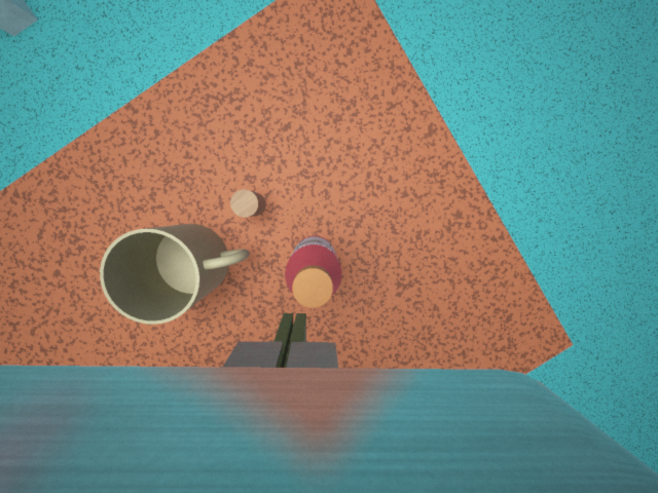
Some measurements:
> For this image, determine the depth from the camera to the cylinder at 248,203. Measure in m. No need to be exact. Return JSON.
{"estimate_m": 0.33}
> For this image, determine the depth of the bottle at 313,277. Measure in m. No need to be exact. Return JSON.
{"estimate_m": 0.23}
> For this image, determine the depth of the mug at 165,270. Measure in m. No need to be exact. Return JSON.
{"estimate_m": 0.38}
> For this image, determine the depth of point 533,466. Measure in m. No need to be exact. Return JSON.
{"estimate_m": 0.03}
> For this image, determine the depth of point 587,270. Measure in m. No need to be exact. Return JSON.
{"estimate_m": 1.32}
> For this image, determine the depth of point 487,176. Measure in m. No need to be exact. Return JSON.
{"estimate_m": 1.26}
